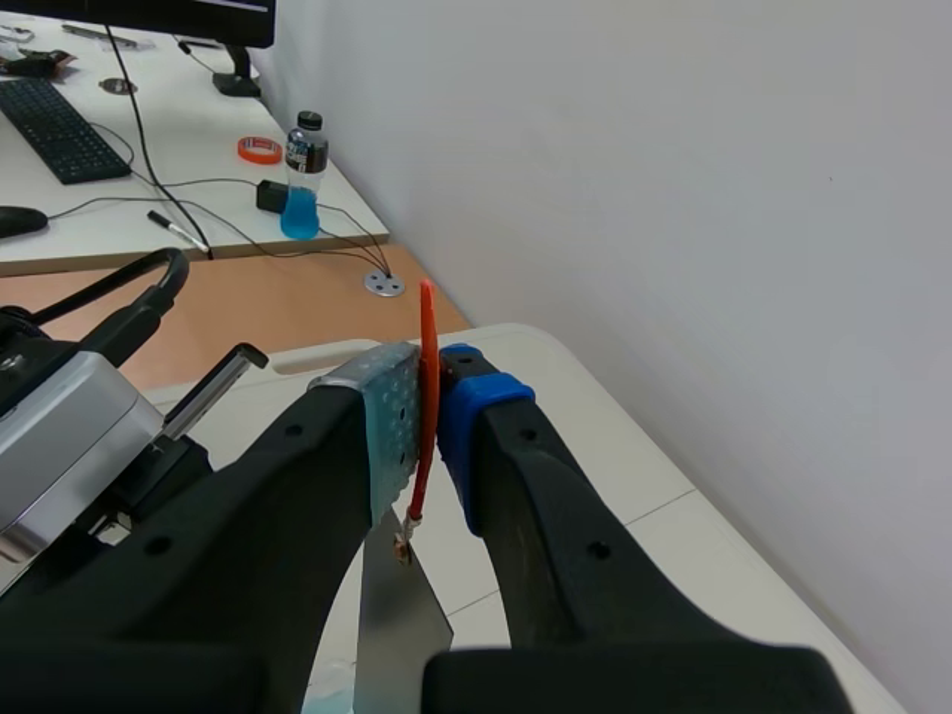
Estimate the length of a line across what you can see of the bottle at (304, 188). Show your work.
True size ≈ 22.8 cm
Edge pixels: (301, 239), (309, 111)
Size in pixels = √((309 - 301)² + (239 - 111)²) = 128 px
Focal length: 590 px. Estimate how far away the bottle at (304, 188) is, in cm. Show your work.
Depth = focal length × true size / size in pixels = 590 × 22.8 / 128 = 105.1 cm
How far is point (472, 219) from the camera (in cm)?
97.0
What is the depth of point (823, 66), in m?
0.515
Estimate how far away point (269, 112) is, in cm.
154.0
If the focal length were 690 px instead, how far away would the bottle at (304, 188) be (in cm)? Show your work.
Depth = focal length × true size / size in pixels = 690 × 22.8 / 128 = 122.9 cm
